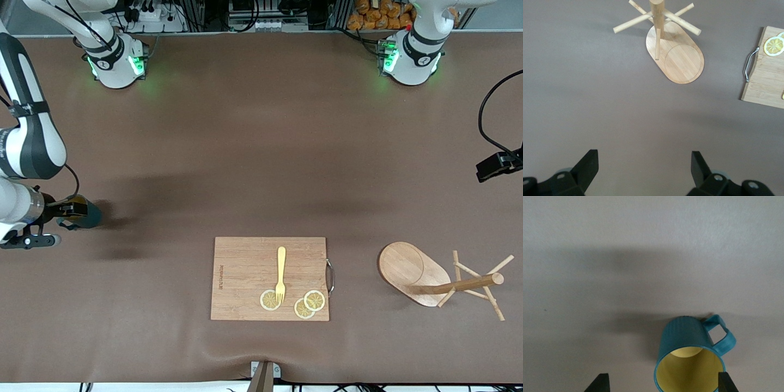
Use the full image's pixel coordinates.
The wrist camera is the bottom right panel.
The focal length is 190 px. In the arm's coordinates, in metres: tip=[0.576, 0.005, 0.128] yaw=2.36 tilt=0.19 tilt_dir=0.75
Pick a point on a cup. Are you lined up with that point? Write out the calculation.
Cup: pixel (687, 359)
Going straight down, the gripper lands at: (667, 343)
Offset right in the image ≈ 0.029 m
Offset up in the image ≈ -0.069 m
Image right, in the arm's axes = (cos(yaw), sin(yaw)) = (cos(2.36), sin(2.36)) = (-0.710, 0.704)
Image up, in the arm's axes = (-sin(yaw), cos(yaw)) = (-0.704, -0.710)
Move = offset right * image right + offset up * image up = 0.029 * (-0.710, 0.704) + (-0.069) * (-0.704, -0.710) = (0.028, 0.069) m
Goal = tip + move = (0.576, 0.005) + (0.028, 0.069) = (0.604, 0.074) m
Distance to move = sqrt(0.028^2 + 0.069^2) = 0.074 m
Lined up (within 0.02 m)? 0.074 >= 0.02, so no
